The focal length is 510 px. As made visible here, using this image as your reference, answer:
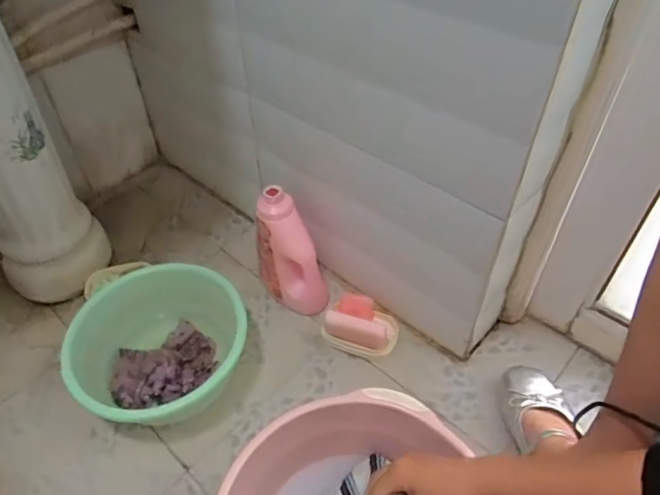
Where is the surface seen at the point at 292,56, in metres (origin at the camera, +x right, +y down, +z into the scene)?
(-0.053, -0.264, 0.697)

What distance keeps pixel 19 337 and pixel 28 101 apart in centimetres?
42.0

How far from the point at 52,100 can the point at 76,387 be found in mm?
628

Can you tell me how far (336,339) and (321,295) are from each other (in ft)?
0.27

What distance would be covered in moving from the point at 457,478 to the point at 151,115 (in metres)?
1.01

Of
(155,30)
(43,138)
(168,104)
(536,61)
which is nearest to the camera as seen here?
(536,61)

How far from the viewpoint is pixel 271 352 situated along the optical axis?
84.3cm

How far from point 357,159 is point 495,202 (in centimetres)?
21.1

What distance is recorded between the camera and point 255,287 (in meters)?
0.94

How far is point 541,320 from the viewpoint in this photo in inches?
34.23

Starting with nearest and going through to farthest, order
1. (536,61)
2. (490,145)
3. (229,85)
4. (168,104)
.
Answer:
(536,61) < (490,145) < (229,85) < (168,104)

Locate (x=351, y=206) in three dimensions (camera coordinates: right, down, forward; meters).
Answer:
(0.033, -0.065, 0.795)

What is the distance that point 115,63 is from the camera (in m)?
1.04

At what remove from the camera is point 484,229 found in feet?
2.08

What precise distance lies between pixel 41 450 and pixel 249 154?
585mm

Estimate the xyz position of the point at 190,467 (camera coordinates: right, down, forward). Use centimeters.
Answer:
(-19.7, 31.0, 70.5)

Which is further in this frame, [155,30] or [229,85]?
[155,30]

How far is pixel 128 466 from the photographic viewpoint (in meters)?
0.71

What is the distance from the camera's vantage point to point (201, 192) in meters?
1.12

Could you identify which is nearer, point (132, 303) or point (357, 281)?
point (132, 303)

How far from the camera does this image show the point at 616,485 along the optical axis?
0.39m

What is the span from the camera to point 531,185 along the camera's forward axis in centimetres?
60.0
